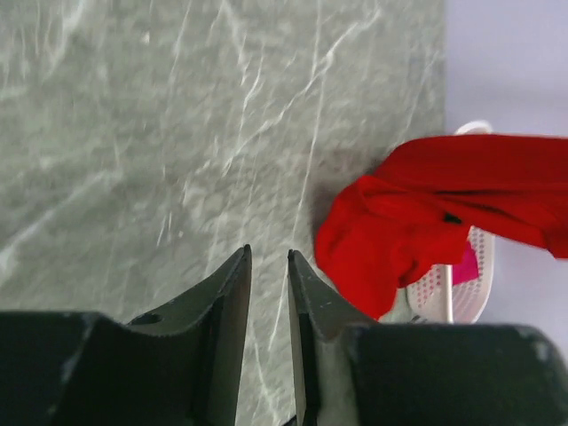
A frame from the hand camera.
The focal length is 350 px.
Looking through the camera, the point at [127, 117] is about 26.0 centimeters away.
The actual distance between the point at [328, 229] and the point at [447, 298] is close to 25.5 centimeters.
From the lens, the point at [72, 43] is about 23.1 centimeters away.
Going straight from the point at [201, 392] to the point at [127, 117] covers 24.0 centimeters.
